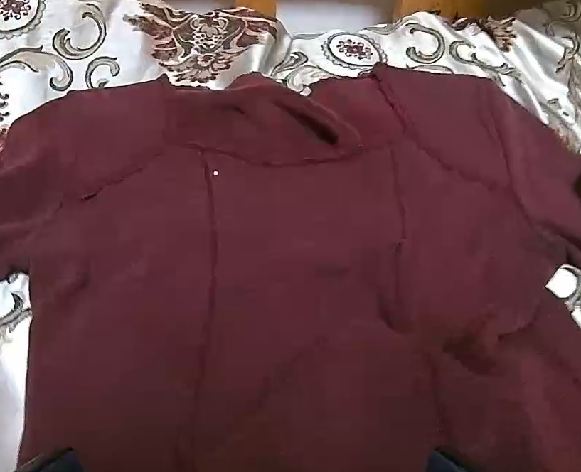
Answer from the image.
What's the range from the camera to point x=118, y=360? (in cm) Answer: It's 24.4 centimetres away.
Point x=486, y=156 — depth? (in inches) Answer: I'd estimate 15.0 inches.
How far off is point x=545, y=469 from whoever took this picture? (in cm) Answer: That's 19.6 centimetres.
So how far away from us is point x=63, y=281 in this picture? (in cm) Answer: Approximately 28.3 centimetres.
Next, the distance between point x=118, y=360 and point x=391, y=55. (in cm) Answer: The distance is about 39.7 centimetres.
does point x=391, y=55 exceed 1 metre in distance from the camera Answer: nope
